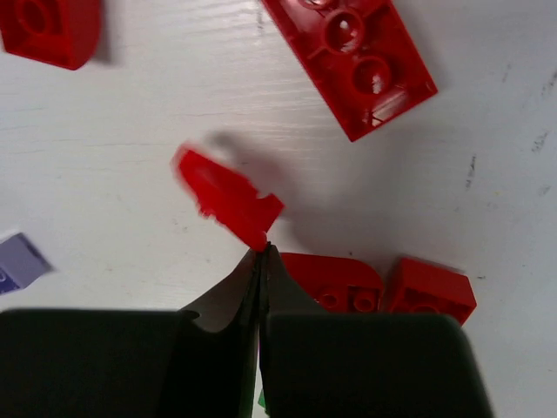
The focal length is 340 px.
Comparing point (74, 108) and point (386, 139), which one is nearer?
point (386, 139)

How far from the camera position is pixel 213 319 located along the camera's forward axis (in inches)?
2.83

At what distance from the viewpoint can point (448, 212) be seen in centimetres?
14.8

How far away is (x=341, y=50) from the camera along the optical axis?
10.6cm

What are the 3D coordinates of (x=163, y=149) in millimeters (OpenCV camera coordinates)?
(-57, -32, 167)

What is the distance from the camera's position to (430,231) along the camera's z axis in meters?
0.15

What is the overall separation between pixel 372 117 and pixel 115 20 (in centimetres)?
11.3

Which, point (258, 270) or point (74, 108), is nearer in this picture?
point (258, 270)

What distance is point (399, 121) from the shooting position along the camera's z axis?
134 millimetres

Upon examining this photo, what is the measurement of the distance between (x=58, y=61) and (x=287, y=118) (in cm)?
9.3

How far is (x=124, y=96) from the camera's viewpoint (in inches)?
6.17

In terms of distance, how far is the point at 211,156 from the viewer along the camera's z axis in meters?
0.16

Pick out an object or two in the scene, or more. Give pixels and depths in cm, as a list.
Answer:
- small red lego [228,196]: 13.1 cm

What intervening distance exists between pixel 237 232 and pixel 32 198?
0.15 metres

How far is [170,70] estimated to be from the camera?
0.476 ft

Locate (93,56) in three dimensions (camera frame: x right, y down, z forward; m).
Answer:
(-0.083, -0.070, 0.150)

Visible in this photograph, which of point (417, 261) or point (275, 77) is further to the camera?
point (417, 261)

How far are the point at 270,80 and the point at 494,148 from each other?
0.09 metres
